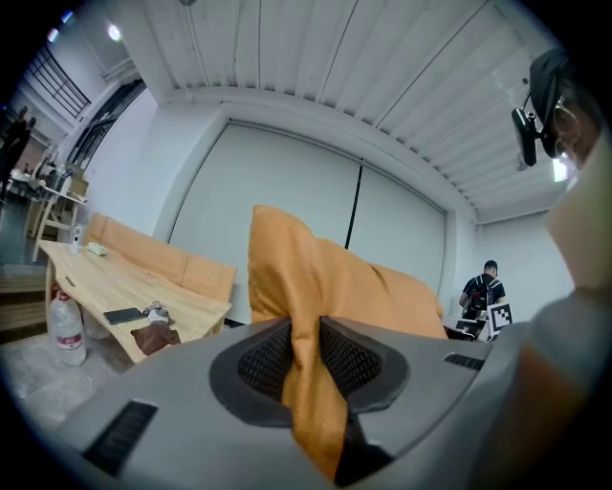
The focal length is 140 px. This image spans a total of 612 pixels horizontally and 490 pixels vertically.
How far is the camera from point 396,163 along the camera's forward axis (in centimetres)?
142.5

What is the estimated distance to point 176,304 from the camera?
590mm

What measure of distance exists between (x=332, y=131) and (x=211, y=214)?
153.0cm

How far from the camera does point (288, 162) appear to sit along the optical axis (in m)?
1.410

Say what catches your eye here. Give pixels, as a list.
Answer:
- dark phone [125, 315]

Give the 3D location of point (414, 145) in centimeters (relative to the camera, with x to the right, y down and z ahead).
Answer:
(136.5, -123.6, 131.4)

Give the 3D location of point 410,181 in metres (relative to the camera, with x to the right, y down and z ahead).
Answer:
(1.408, -0.853, 1.563)

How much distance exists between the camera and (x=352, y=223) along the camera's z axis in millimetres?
1450

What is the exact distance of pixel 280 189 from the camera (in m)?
1.365

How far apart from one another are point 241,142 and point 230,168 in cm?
38.0

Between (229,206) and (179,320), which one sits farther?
(229,206)

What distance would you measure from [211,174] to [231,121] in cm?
80.5

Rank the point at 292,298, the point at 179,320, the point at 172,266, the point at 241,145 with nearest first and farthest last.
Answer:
the point at 292,298 → the point at 179,320 → the point at 172,266 → the point at 241,145

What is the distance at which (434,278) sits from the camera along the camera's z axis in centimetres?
158.4

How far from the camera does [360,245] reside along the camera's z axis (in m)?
1.435

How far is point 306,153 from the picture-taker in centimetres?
145.6

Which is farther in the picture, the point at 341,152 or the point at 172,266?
the point at 341,152

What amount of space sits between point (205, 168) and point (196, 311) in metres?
1.414
